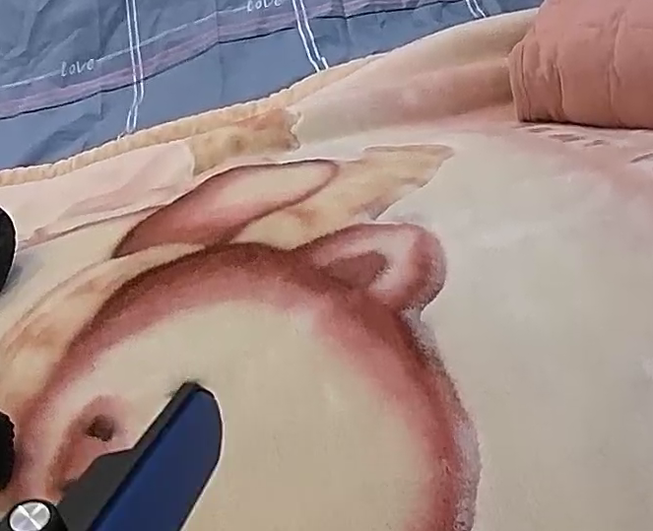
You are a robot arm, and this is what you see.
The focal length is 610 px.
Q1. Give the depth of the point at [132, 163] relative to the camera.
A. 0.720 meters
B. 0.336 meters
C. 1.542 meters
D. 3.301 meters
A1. A. 0.720 meters

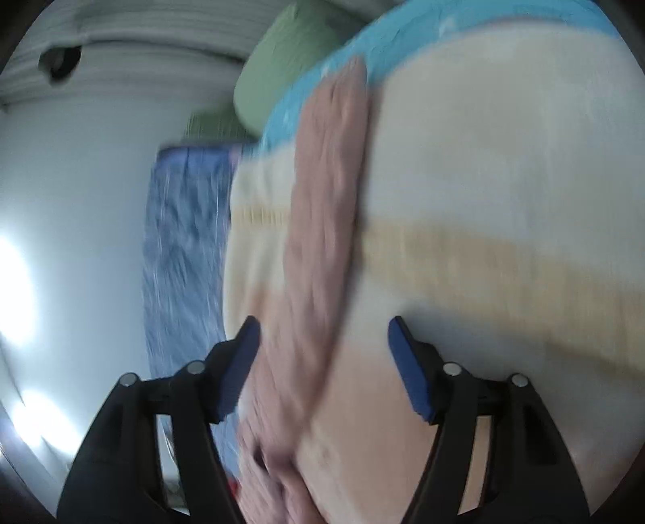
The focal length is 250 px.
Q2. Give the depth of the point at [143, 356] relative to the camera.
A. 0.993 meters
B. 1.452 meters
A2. A. 0.993 meters

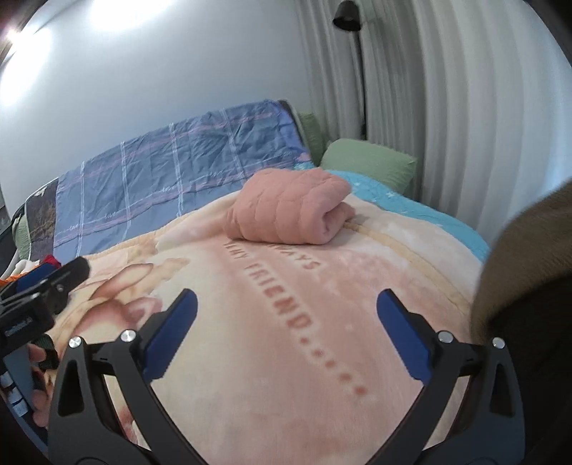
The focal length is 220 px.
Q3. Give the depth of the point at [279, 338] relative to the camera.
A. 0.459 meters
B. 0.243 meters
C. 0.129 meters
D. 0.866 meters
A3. B. 0.243 meters

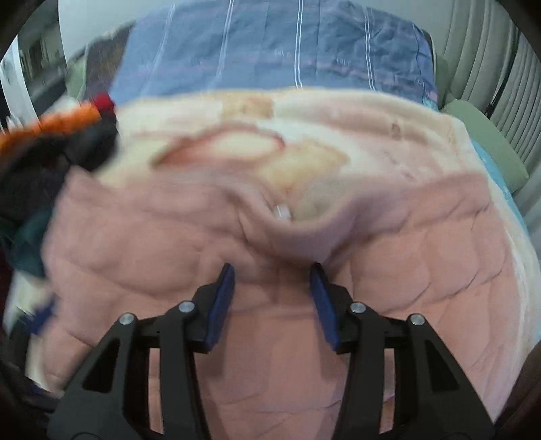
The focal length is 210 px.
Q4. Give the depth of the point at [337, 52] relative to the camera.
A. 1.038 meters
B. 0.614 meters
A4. B. 0.614 meters

